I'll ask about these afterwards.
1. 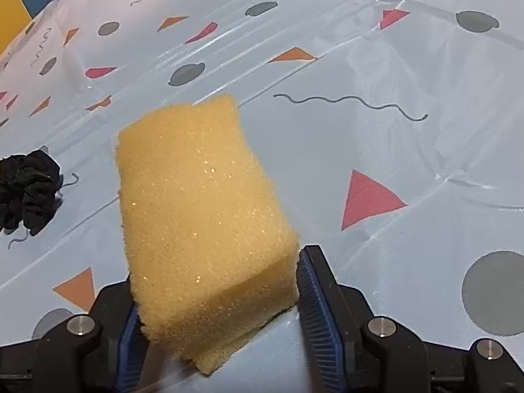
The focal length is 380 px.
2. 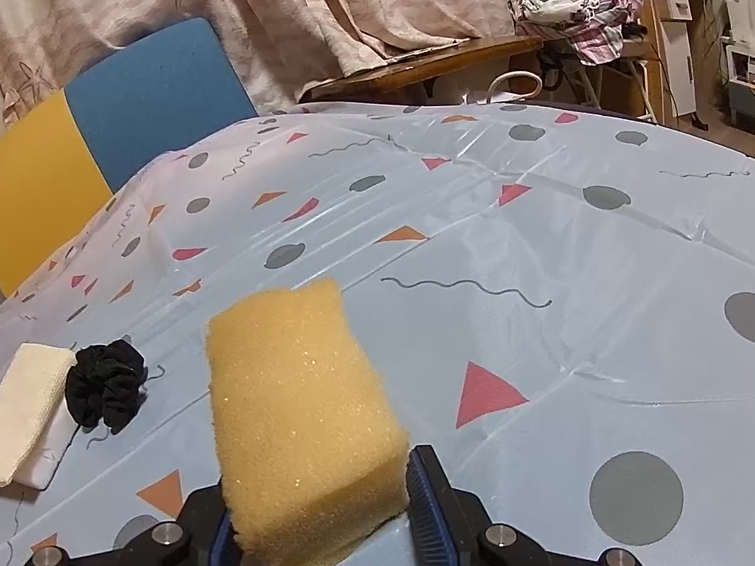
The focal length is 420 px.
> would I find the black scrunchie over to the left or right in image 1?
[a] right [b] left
b
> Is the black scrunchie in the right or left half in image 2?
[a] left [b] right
a
